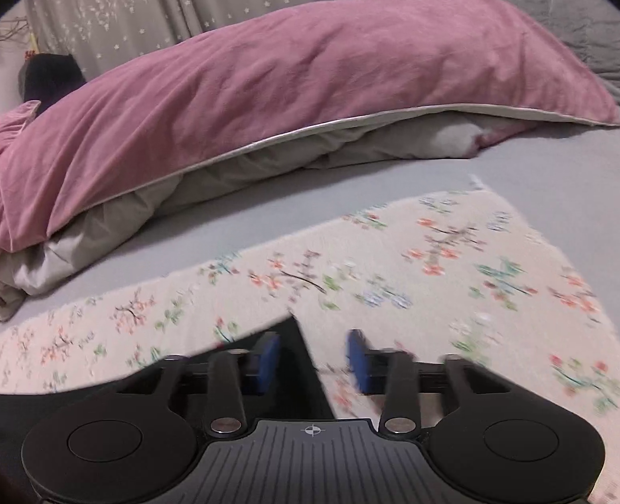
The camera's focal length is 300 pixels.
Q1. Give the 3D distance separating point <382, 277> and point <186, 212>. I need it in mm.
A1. ~244mm

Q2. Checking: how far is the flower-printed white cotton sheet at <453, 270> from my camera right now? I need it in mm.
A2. ~171mm

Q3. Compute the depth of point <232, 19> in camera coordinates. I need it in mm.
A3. ~1411mm

